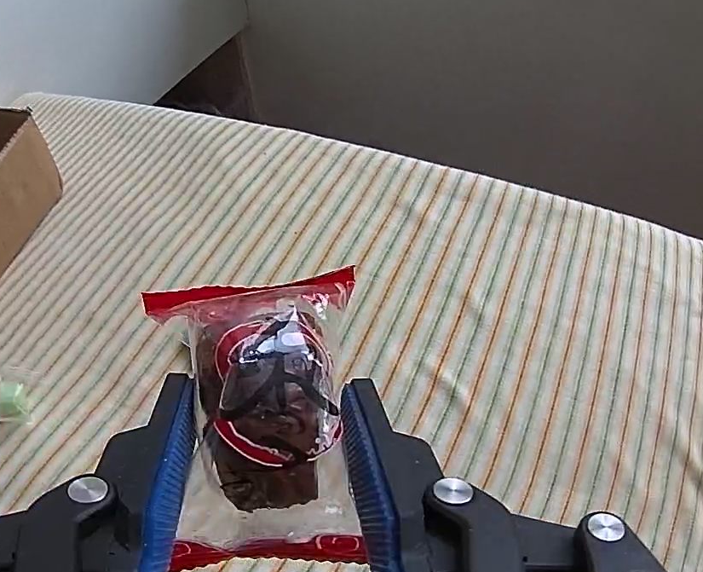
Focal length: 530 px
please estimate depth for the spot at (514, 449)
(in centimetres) Roughly 20.6 centimetres.
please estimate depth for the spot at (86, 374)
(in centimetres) Roughly 22.7 centimetres.
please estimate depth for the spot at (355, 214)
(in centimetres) Roughly 28.9 centimetres.
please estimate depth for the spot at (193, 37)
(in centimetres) Roughly 63.7 centimetres.
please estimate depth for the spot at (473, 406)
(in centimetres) Roughly 21.9 centimetres.
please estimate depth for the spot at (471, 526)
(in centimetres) Roughly 7.4 centimetres.
